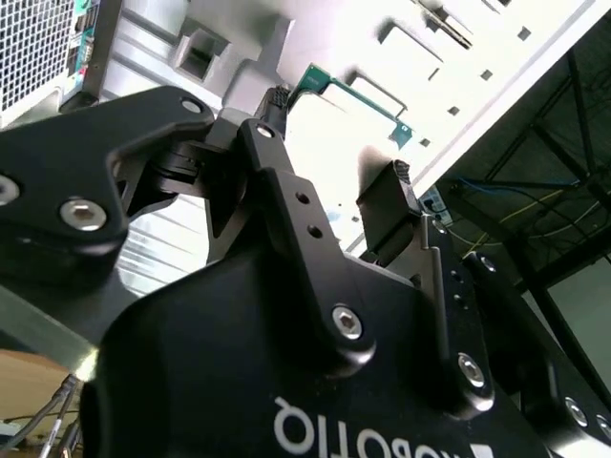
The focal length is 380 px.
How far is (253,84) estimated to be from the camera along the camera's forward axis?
202 mm

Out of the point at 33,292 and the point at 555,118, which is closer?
the point at 33,292

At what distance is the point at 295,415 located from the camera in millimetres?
60

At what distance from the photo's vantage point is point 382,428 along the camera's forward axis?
0.216ft

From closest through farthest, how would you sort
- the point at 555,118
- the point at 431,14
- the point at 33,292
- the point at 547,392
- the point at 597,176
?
1. the point at 33,292
2. the point at 547,392
3. the point at 431,14
4. the point at 597,176
5. the point at 555,118

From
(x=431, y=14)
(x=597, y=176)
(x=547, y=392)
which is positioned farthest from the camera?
(x=597, y=176)

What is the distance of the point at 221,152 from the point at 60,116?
0.135 feet

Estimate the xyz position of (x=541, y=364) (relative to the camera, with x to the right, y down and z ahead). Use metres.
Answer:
(0.062, 0.035, 0.097)

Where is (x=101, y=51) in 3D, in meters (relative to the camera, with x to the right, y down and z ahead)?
(-0.167, -0.146, 0.310)

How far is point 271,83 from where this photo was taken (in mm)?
203

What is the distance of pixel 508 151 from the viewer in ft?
4.103

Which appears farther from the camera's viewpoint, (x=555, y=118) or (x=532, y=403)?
(x=555, y=118)

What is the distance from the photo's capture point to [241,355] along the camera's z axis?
0.063 m

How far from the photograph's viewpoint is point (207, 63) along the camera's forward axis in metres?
0.319

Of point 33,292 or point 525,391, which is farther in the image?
point 525,391

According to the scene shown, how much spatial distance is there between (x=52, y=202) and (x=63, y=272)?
12mm

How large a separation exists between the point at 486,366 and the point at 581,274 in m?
1.477

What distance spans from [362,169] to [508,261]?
1681 mm

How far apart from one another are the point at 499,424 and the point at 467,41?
0.961ft

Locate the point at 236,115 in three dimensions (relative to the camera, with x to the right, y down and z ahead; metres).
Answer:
(-0.023, -0.038, 0.128)

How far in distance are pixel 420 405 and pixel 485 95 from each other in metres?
0.350

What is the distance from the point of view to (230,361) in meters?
0.062

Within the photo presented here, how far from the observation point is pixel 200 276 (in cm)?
7.2
